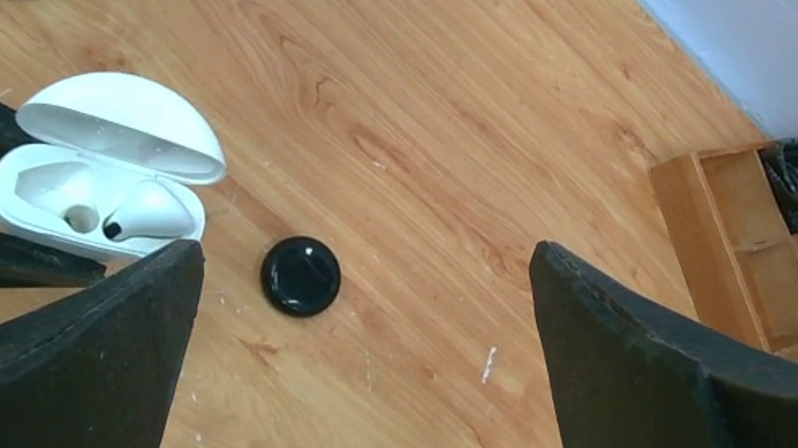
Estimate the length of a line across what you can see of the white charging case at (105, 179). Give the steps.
Real span: about 4.5 cm
Edges: (77, 253), (145, 78)
Span in the image = sqrt((145 - 77)^2 + (253 - 78)^2) = 188 px
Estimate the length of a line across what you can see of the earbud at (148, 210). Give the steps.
Real span: about 1.4 cm
Edges: (147, 180), (149, 236)
Span in the image = sqrt((149 - 147)^2 + (236 - 180)^2) = 56 px
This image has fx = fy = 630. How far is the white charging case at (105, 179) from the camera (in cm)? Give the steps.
Depth = focal length * real span / span in the image = 630 * 4.5 / 188 = 15.1 cm
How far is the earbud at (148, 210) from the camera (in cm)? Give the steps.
Depth = focal length * real span / span in the image = 630 * 1.4 / 56 = 15.8 cm
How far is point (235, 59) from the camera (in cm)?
42.0
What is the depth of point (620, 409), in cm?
9.4
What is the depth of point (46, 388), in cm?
8.4
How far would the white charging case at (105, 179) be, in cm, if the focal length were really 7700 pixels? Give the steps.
Depth = focal length * real span / span in the image = 7700 * 4.5 / 188 = 184.3 cm
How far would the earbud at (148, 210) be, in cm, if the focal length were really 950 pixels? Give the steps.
Depth = focal length * real span / span in the image = 950 * 1.4 / 56 = 23.8 cm
